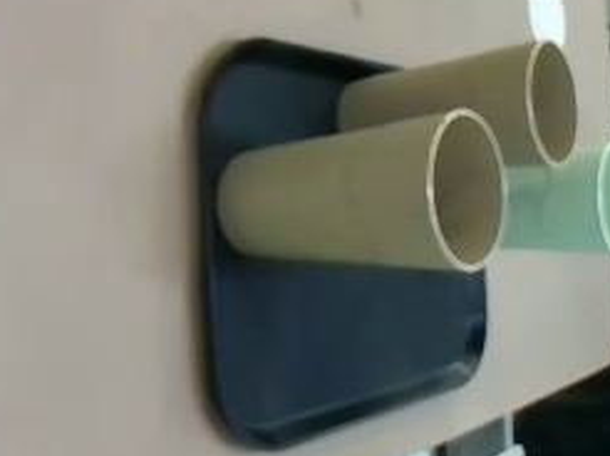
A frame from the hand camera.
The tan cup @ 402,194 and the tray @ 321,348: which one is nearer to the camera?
the tan cup
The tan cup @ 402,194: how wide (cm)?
7.2 cm
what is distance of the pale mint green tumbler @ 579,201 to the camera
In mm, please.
651 mm
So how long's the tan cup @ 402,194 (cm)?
17.0 cm
